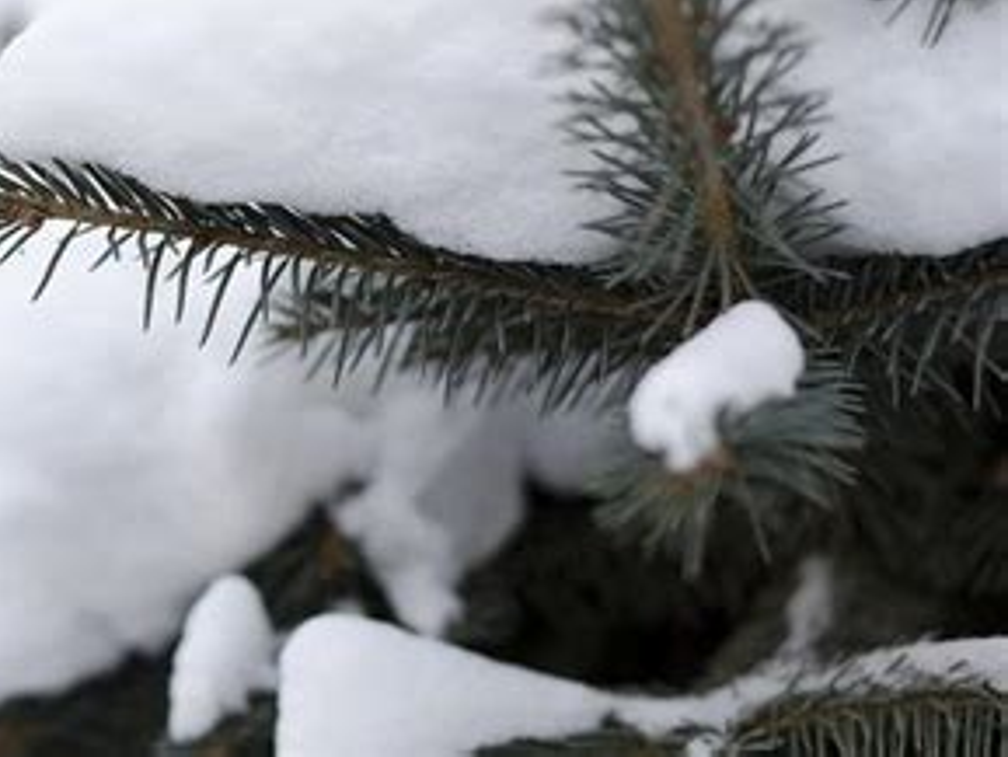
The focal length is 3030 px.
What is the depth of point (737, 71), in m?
0.53
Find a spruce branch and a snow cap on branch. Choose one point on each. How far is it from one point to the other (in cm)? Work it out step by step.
Spruce branch: at (312, 270), depth ≈ 58.7 cm
Snow cap on branch: at (713, 381), depth ≈ 51.2 cm
Gap across the image ≈ 6.7 cm
Depth gap = 58.7 - 51.2 = 7.5 cm
Straight-line distance = √(gap across the image² + depth gap²) = √(6.7² + 7.5²) = 10.1 cm
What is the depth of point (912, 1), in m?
0.58
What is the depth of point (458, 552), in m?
0.70
